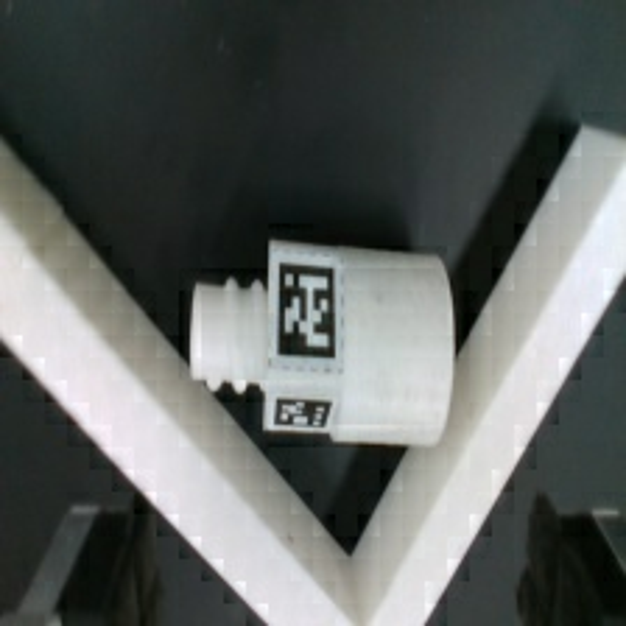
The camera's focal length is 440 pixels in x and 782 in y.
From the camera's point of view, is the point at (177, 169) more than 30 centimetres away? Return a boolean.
false
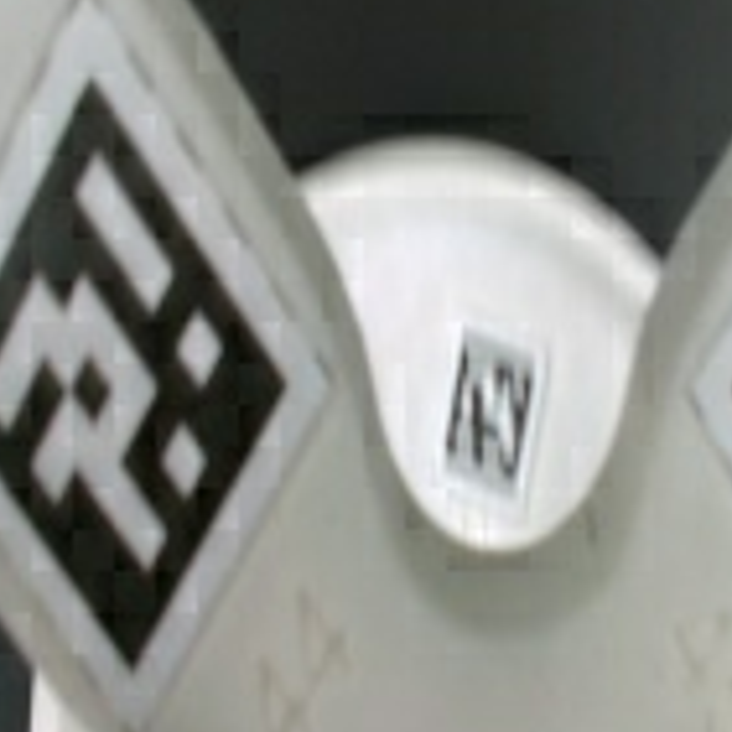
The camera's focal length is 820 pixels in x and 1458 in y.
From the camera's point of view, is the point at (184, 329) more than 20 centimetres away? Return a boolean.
false
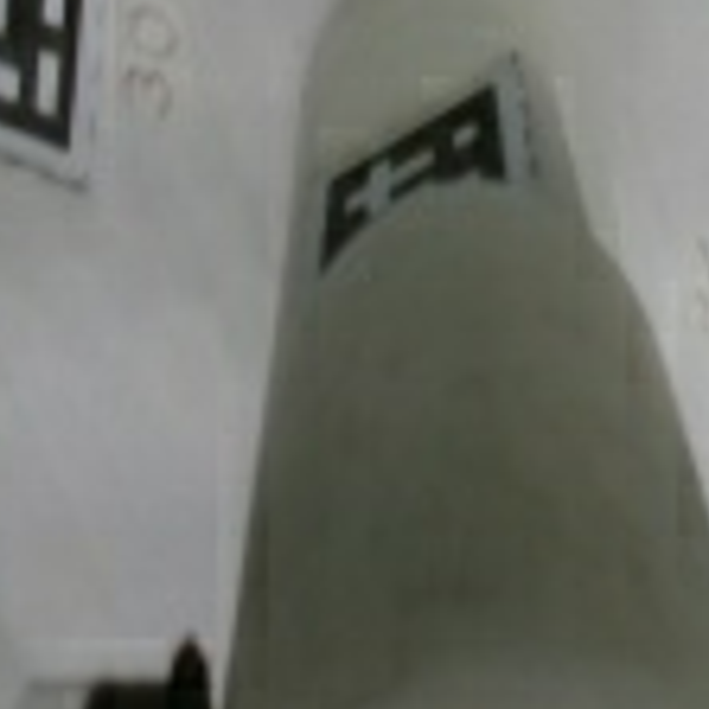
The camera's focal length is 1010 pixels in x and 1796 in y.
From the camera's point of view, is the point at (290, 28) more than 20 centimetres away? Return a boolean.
false
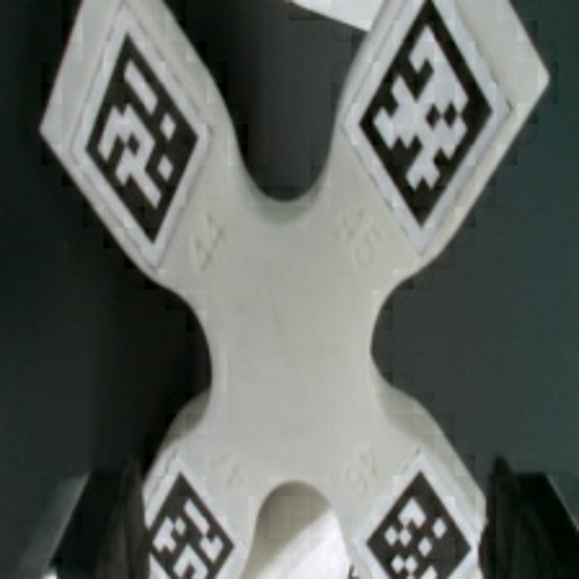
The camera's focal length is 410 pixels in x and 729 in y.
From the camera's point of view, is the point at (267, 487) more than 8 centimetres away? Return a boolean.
true
